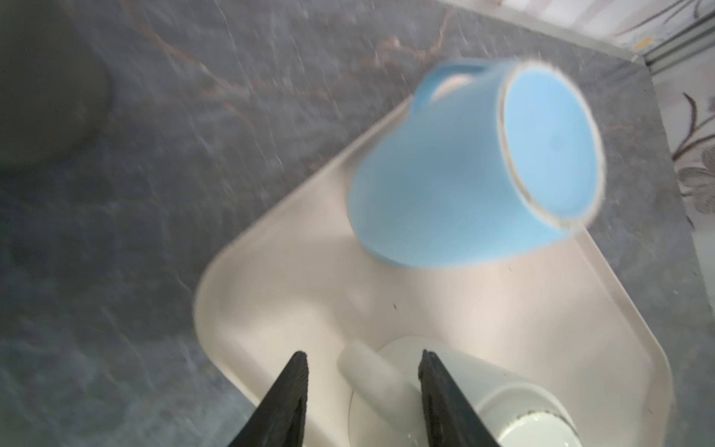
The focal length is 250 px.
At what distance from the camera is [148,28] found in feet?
0.442

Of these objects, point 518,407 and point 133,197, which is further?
point 133,197

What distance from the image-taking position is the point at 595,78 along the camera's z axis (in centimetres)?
31.5

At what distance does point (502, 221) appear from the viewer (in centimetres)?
7.9

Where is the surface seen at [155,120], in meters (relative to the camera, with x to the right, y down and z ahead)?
(-0.108, -0.049, 0.130)

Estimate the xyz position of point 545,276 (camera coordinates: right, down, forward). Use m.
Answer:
(0.164, 0.047, 0.225)

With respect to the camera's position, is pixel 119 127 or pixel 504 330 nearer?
pixel 119 127

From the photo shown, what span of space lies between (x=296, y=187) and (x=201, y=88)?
7.3 centimetres

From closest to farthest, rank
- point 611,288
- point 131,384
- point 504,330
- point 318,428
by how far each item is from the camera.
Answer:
point 131,384 < point 318,428 < point 504,330 < point 611,288

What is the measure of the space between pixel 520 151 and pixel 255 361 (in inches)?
5.78

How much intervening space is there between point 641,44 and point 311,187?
1.895ft

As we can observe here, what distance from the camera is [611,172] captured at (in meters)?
0.300

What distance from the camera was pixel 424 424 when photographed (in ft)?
0.284

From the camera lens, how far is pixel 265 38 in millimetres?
159

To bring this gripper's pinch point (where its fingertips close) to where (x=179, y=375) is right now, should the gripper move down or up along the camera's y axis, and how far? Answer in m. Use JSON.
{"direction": "down", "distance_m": 0.018}

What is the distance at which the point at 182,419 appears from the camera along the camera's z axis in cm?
11.7

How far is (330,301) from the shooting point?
0.490ft

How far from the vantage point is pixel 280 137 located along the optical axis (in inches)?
6.05

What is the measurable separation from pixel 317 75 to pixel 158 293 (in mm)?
150

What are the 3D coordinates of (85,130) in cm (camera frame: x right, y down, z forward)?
(-13.1, -4.0, 11.8)

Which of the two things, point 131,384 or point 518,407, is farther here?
point 131,384

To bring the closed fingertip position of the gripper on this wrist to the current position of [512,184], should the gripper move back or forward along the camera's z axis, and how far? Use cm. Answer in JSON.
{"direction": "back", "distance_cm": 2.5}

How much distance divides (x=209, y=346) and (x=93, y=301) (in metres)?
0.052

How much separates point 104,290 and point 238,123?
0.100 m

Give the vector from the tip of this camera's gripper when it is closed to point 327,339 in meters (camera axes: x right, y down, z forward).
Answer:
(-0.020, 0.014, 0.050)

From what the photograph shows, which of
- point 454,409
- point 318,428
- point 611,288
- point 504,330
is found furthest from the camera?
point 611,288

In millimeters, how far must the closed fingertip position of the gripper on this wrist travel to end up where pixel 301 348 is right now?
58
